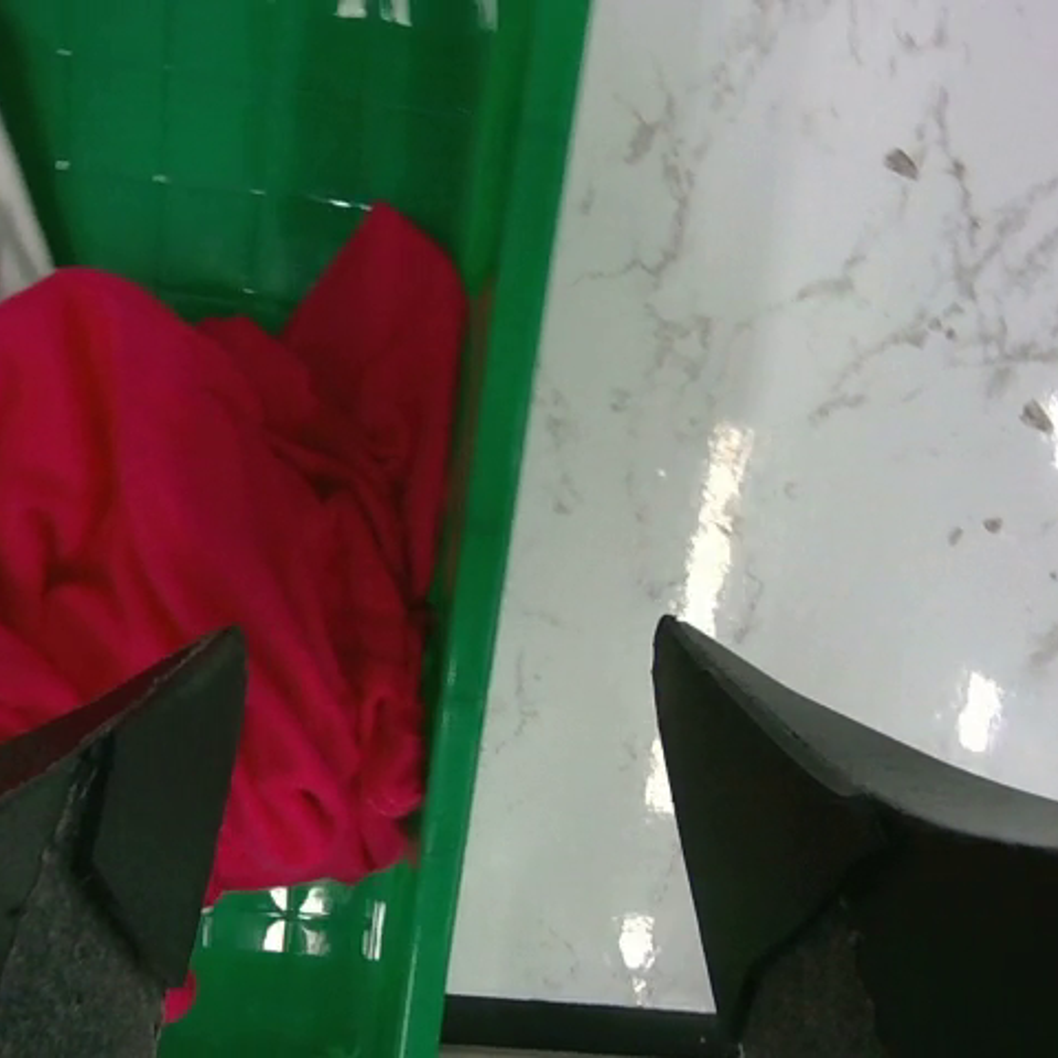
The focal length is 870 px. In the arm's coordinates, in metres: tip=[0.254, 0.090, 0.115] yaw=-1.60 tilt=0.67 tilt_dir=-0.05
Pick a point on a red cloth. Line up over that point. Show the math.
Red cloth: pixel (98, 483)
Going straight down, the gripper lands at: (444, 563)
Error right in the image ≈ -0.081 m
Error up in the image ≈ 0.020 m
Image right, in the arm's axes = (cos(yaw), sin(yaw)) = (cos(-1.60), sin(-1.60)) = (-0.029, -1.000)
Image up, in the arm's axes = (-sin(yaw), cos(yaw)) = (1.000, -0.029)
Move = error right · image right + error up · image up = -0.081 · (-0.029, -1.000) + 0.020 · (1.000, -0.029) = (0.022, 0.080) m
Goal = tip + move = (0.254, 0.090) + (0.022, 0.080) = (0.276, 0.170) m
Distance to move = √(0.022² + 0.080²) = 0.083 m
Lined up before moving (within 0.02 m)? 0.083 ≥ 0.02, so no
